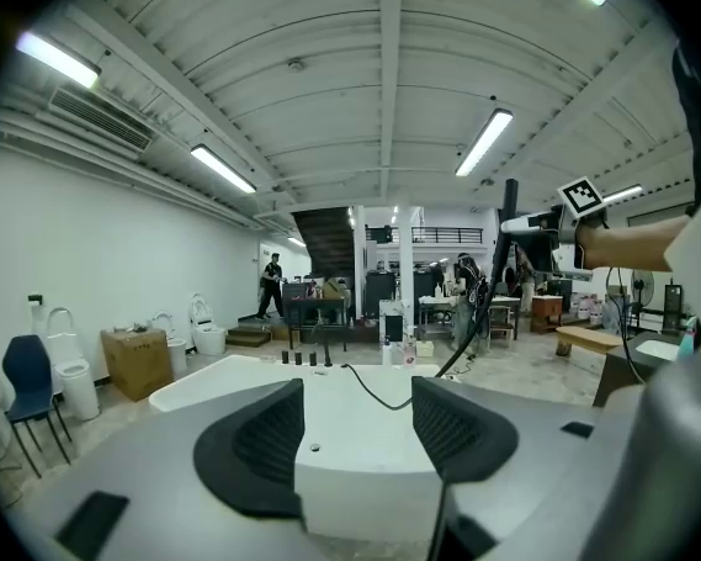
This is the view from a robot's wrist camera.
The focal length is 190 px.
Distance between the surface at (359, 245) and the staircase located at (325, 233) please

About 112cm

the surface at (359, 245) further than 200cm from cam

Yes

From the camera's point of view, is the staircase located at (325, 233) or the surface at (218, 259) farther away?

The staircase located at (325, 233)

